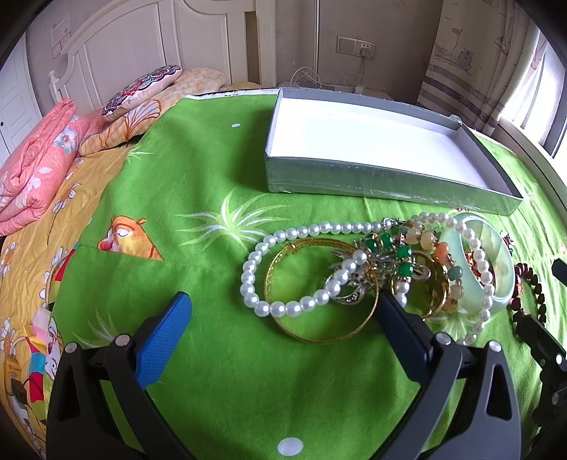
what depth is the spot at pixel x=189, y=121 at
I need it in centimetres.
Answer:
Looks like 24.4 cm.
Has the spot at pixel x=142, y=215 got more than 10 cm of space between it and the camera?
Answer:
yes
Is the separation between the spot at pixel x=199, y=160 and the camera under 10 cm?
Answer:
no
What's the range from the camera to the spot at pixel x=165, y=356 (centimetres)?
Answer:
Somewhere near 7.5 cm.
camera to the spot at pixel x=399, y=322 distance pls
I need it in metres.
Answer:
Looks like 0.079 m.
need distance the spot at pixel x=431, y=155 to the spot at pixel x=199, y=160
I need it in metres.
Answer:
Roughly 0.256 m in a straight line.
